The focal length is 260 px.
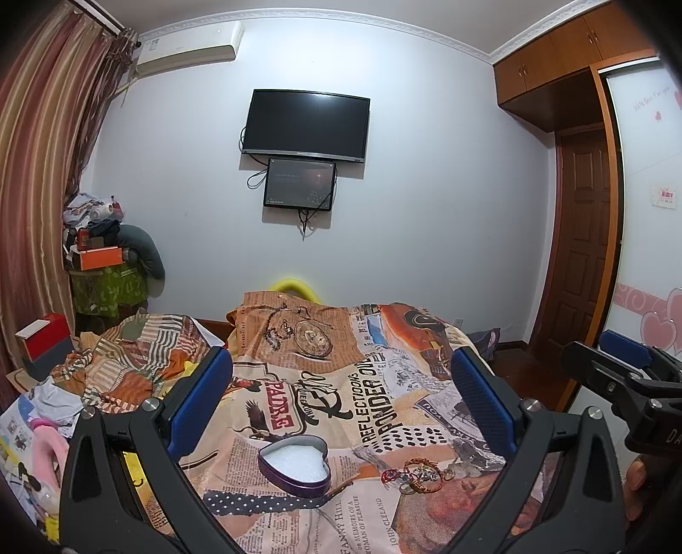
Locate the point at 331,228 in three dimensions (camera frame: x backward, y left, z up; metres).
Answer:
(-1.573, 0.061, 0.281)

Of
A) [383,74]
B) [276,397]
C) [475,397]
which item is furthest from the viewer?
[383,74]

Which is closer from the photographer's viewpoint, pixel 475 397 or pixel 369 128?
pixel 475 397

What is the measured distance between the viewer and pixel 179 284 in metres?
1.517

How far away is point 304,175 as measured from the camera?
141.0cm

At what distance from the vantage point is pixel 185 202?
1.411 meters

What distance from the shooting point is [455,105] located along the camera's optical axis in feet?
4.835

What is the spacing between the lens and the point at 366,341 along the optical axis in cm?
86.4

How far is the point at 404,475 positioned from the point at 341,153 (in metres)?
1.506

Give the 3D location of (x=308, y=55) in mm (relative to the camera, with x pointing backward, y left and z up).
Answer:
(-1289, 222, 1477)

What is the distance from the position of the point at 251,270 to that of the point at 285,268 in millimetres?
218

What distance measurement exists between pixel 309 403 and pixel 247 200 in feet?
4.397

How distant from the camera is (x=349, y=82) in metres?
1.372

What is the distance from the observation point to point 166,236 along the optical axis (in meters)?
1.434

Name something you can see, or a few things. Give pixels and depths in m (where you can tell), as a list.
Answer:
- door (584,238)
- crumpled quilt (124,362): 0.632 m
- purple heart-shaped tin (296,466): 0.278 m
- newspaper-print cover (375,383): 0.527 m
- red box (43,341)

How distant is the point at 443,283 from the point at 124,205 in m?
2.351

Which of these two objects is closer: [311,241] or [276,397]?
[276,397]

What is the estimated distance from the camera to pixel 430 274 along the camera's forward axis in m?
1.717
